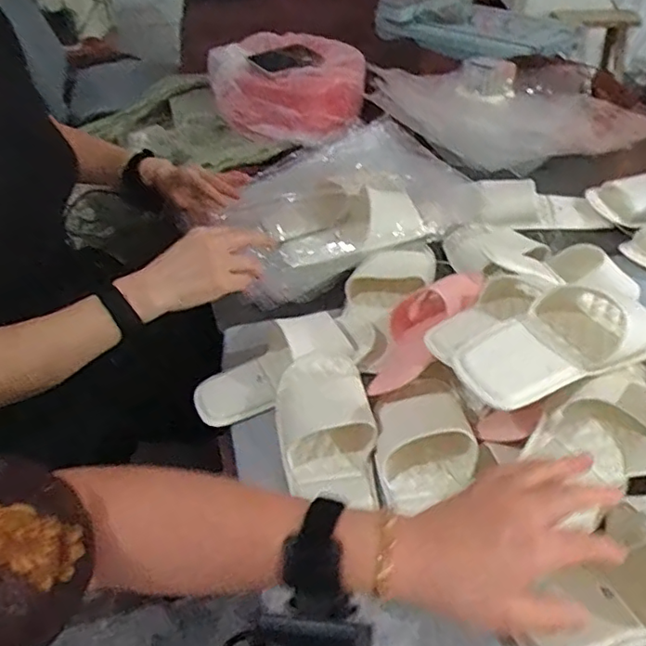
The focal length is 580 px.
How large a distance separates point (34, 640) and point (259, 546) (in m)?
0.136

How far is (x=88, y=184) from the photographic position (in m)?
1.038

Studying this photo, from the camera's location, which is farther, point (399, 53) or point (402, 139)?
point (399, 53)

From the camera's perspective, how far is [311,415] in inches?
23.91

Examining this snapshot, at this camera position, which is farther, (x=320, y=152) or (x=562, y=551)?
(x=320, y=152)

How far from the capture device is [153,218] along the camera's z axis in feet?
3.415

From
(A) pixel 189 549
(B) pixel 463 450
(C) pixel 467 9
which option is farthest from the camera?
(C) pixel 467 9

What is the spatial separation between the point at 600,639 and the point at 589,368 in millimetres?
219

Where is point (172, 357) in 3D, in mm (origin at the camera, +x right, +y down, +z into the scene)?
(-206, 47, 796)

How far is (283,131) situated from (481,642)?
2.996ft

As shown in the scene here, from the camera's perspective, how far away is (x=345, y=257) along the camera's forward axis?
0.826 metres

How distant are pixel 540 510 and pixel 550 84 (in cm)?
115.4

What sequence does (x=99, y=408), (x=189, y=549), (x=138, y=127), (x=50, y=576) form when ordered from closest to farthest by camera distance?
(x=50, y=576)
(x=189, y=549)
(x=99, y=408)
(x=138, y=127)

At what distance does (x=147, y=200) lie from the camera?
1022 mm

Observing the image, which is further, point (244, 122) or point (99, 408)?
point (244, 122)

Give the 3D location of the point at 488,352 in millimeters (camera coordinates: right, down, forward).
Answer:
(154, 27, 549)

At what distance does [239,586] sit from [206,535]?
0.053 metres

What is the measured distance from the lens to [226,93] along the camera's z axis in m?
1.130

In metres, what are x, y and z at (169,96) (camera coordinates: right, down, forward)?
(-0.364, -0.538, 1.358)

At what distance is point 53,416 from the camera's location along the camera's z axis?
0.827 meters

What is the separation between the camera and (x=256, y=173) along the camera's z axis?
1.067m

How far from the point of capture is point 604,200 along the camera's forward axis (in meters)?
0.947

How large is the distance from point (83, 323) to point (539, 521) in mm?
467
